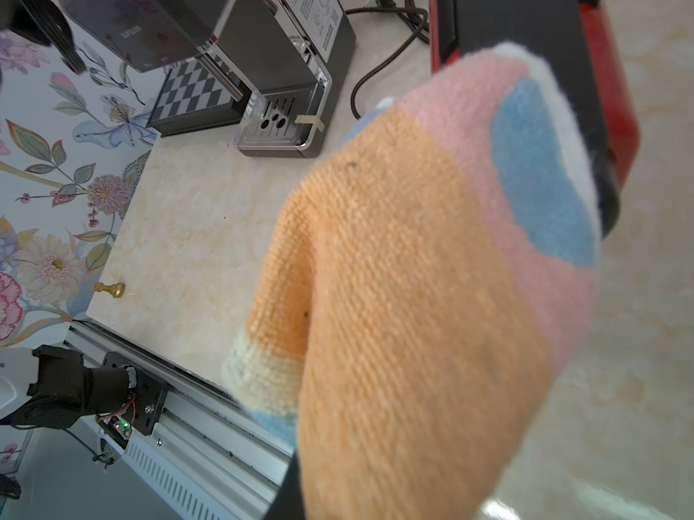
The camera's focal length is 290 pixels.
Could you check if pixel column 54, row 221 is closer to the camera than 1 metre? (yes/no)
yes
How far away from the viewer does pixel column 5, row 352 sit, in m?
About 0.353 metres.
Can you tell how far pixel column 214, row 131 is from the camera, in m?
It's 0.595 metres away.
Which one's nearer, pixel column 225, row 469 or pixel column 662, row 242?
The closer one is pixel column 662, row 242.
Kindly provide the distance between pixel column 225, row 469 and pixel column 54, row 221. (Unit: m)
The distance is about 0.638 metres.
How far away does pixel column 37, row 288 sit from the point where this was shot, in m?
0.618 metres or so.
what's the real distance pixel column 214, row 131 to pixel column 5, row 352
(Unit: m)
About 0.451 metres apart.
